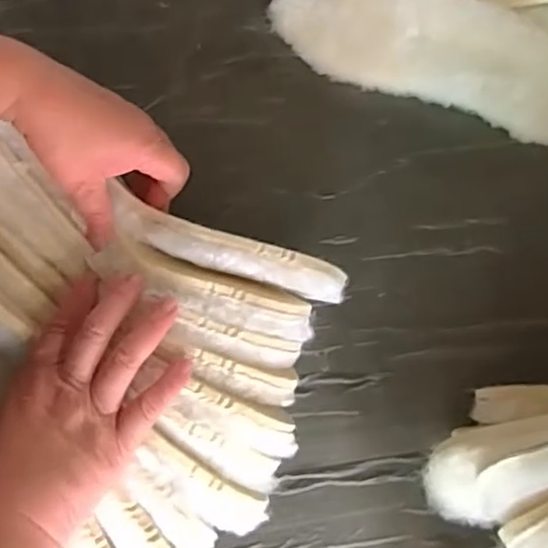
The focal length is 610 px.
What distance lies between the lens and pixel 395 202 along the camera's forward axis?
51.6 centimetres

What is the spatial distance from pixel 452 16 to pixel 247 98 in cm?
17.9

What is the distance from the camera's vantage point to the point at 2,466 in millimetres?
337

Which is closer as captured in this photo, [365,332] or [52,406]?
[52,406]

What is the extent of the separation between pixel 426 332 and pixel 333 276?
0.131 m

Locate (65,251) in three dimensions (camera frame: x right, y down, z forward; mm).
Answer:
(-146, -17, 422)

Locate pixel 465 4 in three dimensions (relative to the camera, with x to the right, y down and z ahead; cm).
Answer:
(15.3, -21.7, 47.5)

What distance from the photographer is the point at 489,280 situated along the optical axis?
51.8cm

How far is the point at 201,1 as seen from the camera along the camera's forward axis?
51.4cm

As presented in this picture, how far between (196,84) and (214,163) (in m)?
0.073

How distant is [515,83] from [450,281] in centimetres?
16.8

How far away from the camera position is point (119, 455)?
360mm

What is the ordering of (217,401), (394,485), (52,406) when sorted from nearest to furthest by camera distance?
(52,406) < (217,401) < (394,485)

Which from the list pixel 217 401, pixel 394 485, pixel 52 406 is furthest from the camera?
pixel 394 485

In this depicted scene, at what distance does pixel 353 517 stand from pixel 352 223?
221 millimetres

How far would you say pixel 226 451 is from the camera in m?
0.397

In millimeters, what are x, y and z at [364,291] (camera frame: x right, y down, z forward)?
(72, 11, 509)

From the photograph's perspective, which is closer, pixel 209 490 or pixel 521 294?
pixel 209 490

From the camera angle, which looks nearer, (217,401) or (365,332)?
(217,401)

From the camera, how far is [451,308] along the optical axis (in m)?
0.513

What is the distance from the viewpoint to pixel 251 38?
514 millimetres

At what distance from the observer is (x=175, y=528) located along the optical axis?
39.4 cm

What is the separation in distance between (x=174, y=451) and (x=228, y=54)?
323 mm
